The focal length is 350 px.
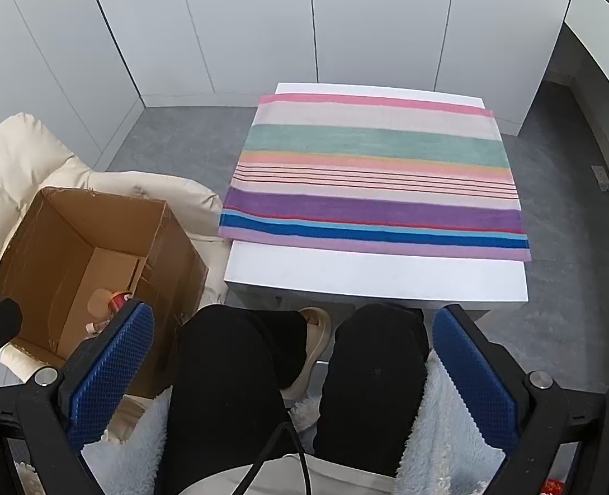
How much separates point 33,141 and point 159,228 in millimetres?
425

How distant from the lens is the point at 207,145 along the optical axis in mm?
1322

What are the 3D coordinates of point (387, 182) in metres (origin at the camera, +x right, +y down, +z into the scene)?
(0.160, -0.122, 0.641)

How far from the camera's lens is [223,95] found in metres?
1.37

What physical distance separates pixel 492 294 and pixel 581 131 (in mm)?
1456

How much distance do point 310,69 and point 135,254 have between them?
0.96 meters

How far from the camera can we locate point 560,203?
1086mm

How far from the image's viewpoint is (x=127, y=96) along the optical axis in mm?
1337

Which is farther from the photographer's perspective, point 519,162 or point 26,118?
point 519,162

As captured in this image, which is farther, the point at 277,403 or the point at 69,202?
the point at 69,202

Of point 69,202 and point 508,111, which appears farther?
point 508,111

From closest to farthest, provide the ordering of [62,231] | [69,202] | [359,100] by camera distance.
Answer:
[69,202], [62,231], [359,100]

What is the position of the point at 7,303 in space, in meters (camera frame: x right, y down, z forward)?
(-0.125, 0.029, 0.105)

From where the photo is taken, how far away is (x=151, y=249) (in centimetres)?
41.1

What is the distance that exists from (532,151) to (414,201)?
40.24 inches

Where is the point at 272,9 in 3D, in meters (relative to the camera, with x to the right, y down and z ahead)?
(-0.105, -0.806, 0.967)

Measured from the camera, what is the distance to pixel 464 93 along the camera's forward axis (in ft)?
3.73

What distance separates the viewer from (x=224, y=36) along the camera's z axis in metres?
1.09

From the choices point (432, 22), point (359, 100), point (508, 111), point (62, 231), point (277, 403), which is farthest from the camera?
point (508, 111)

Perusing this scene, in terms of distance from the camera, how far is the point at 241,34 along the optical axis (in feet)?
3.53

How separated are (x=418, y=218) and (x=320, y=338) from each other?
461mm

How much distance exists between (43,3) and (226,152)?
0.95 metres

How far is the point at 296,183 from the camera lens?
653mm
